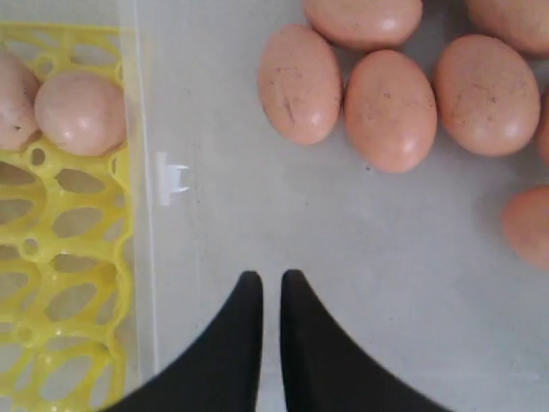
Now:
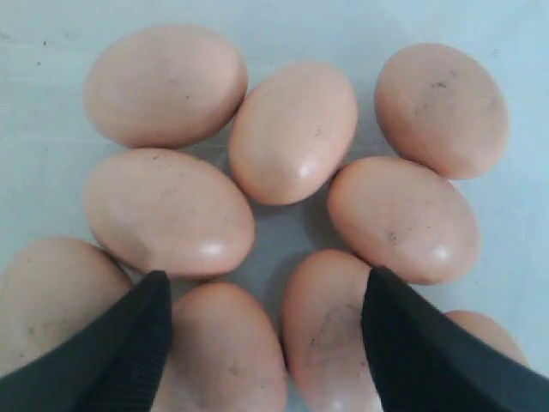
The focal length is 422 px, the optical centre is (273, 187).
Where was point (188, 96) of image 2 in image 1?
out of view
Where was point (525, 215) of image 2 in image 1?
out of view
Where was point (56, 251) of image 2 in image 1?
[298, 46]
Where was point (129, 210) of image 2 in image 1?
[338, 15]
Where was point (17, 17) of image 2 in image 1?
out of view
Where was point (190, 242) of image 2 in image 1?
[377, 30]
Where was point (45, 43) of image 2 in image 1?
out of view
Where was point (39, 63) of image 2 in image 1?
out of view
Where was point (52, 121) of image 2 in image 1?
out of view
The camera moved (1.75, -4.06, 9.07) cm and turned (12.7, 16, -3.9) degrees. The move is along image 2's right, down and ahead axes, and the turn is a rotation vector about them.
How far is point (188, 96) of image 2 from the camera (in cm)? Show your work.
Same point in image 1: out of view, so can't triangulate
Estimated depth ≈ 13.3 cm
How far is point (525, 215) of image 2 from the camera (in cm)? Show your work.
Same point in image 1: out of view, so can't triangulate
Estimated depth ≈ 18.2 cm
